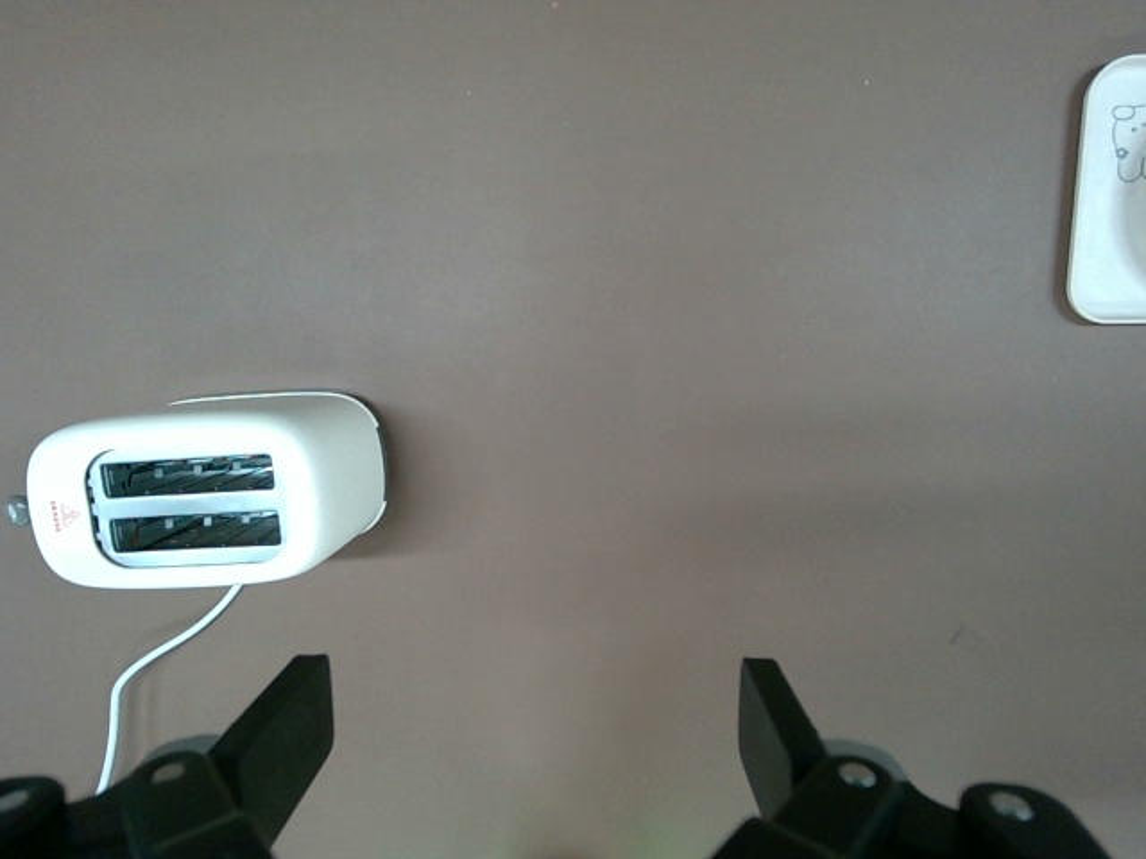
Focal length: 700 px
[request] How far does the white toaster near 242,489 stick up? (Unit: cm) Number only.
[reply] 15.9
